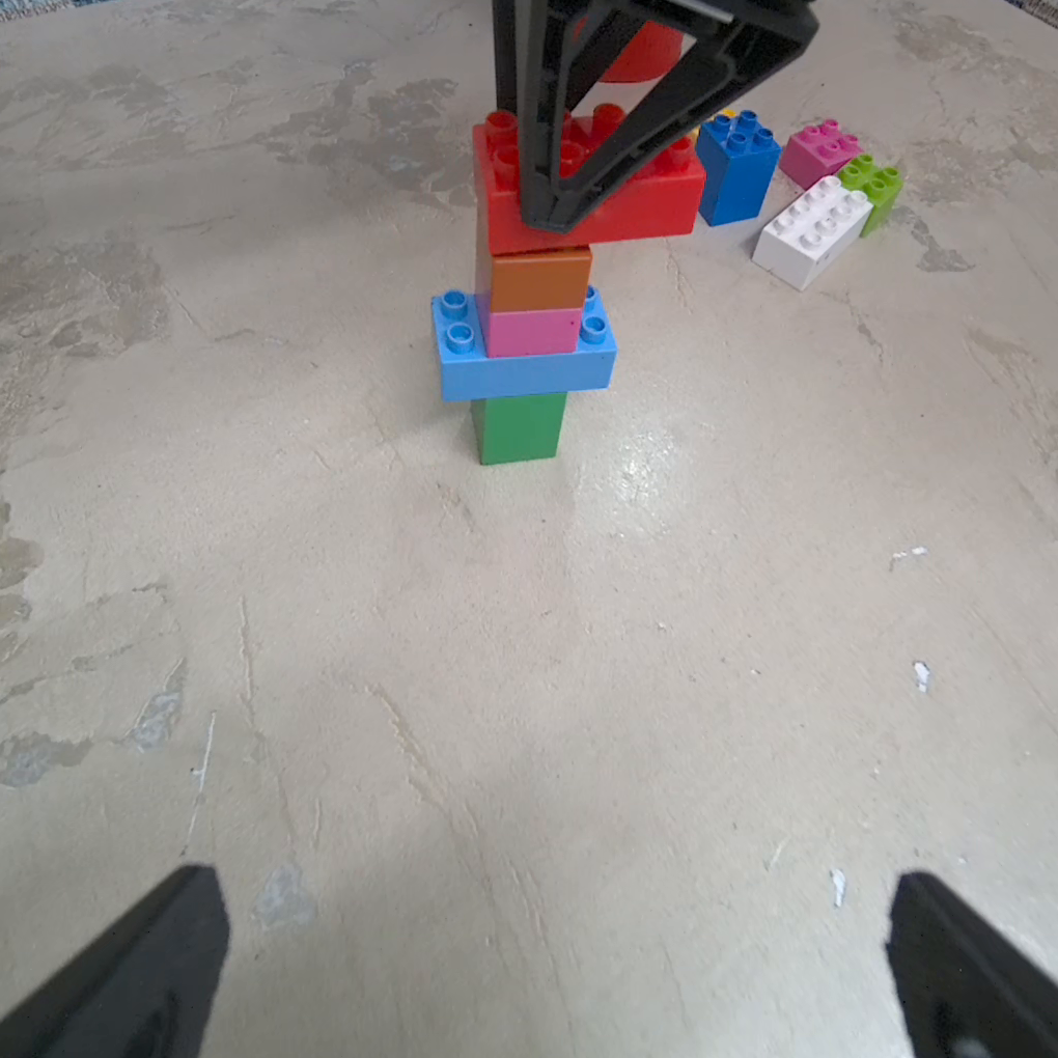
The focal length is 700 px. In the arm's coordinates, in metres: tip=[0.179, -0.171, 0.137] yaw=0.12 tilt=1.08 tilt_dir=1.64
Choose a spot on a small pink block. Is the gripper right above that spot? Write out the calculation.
Small pink block: pixel (524, 332)
Spot straight below the gripper: (534, 968)
Offset right in the image ~ -0.010 m
Offset up in the image ~ 0.162 m
Image right, in the arm's axes = (cos(yaw), sin(yaw)) = (cos(0.12), sin(0.12)) = (0.993, 0.120)
Image up, in the arm's axes = (-sin(yaw), cos(yaw)) = (-0.120, 0.993)
Move = offset right * image right + offset up * image up = -0.010 * (0.993, 0.120) + 0.162 * (-0.120, 0.993) = (-0.029, 0.160) m
Goal = tip + move = (0.179, -0.171) + (-0.029, 0.160) = (0.150, -0.011) m
Length of the move = sqrt((-0.029)**2 + 0.160**2) = 0.163 m
Lined up (within 0.02 m)? 0.163 >= 0.02, so no
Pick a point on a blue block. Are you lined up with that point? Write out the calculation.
Blue block: pixel (738, 150)
Spot straight below the gripper: (534, 968)
Offset right in the image ~ 0.095 m
Offset up in the image ~ 0.328 m
Image right, in the arm's axes = (cos(yaw), sin(yaw)) = (cos(0.12), sin(0.12)) = (0.993, 0.120)
Image up, in the arm's axes = (-sin(yaw), cos(yaw)) = (-0.120, 0.993)
Move = offset right * image right + offset up * image up = 0.095 * (0.993, 0.120) + 0.328 * (-0.120, 0.993) = (0.055, 0.337) m
Goal = tip + move = (0.179, -0.171) + (0.055, 0.337) = (0.234, 0.166) m
Length of the move = sqrt(0.055**2 + 0.337**2) = 0.341 m
Lined up (within 0.02 m)? 0.341 >= 0.02, so no
